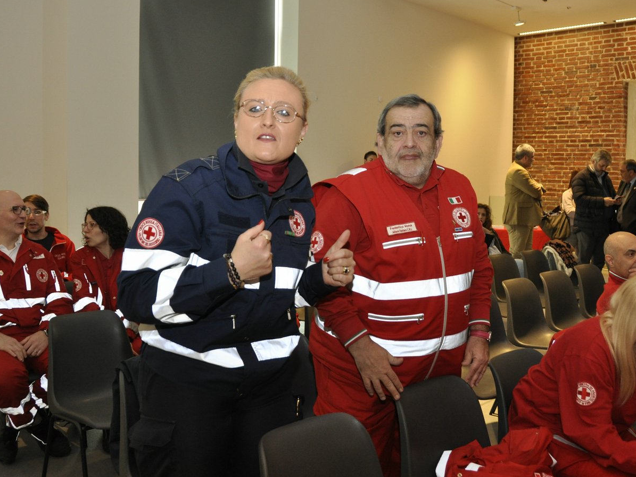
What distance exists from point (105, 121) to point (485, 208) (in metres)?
3.82

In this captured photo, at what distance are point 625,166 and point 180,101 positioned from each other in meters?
5.24

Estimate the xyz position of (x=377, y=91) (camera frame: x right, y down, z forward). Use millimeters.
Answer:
(810, -2010, 8582)

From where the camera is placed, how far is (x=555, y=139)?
10.8 m

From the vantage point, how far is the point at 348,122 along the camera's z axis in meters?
8.22

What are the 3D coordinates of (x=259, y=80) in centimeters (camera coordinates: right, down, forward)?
(-14, -39, 155)

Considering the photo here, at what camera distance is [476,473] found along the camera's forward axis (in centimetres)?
164

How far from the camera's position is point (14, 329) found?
11.2 feet

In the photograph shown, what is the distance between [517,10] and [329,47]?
11.4 ft

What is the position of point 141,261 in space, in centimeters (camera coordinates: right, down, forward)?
(-39, 5, 140)

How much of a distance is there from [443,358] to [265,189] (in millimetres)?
1016

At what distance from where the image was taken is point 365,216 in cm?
211

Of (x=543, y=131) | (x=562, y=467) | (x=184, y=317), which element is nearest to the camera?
(x=184, y=317)

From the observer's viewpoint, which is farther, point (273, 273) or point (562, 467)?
point (562, 467)

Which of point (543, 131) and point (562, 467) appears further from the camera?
point (543, 131)

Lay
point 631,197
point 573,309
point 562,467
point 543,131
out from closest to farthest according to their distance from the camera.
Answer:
point 562,467, point 573,309, point 631,197, point 543,131

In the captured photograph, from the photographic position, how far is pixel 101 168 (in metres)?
5.63

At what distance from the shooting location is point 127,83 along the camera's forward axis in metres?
5.76

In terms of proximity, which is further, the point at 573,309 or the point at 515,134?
the point at 515,134

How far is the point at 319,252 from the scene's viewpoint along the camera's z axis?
6.78 ft

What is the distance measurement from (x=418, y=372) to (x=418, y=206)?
0.57m

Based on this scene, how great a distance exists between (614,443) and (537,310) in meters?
2.37

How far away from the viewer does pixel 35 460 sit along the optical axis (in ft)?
10.6
